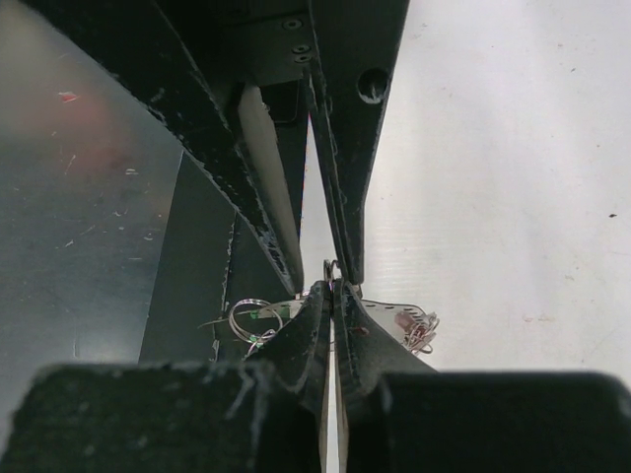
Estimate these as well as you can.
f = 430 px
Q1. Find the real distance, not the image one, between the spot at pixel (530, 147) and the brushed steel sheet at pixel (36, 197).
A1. In the real scene, the spot at pixel (530, 147) and the brushed steel sheet at pixel (36, 197) are separated by 49.1cm, point to point.

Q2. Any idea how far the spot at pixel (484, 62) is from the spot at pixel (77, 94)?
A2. In the real scene, the spot at pixel (484, 62) and the spot at pixel (77, 94) are separated by 45.3cm, point to point.

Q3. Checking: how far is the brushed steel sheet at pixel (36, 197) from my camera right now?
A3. The distance between the lens and the brushed steel sheet at pixel (36, 197) is 44.3cm.

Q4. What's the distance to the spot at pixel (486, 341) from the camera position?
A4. The spot at pixel (486, 341) appears at a camera distance of 33.1cm.

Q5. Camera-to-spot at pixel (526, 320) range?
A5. The camera's distance to the spot at pixel (526, 320) comes out to 33.3cm.

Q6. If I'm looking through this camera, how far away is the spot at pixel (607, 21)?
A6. The camera is separated from the spot at pixel (607, 21) by 44.6cm.

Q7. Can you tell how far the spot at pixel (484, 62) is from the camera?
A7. From the viewpoint of this photo, the spot at pixel (484, 62) is 44.2cm away.

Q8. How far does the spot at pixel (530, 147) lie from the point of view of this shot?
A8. The range from the camera to the spot at pixel (530, 147) is 39.5cm.

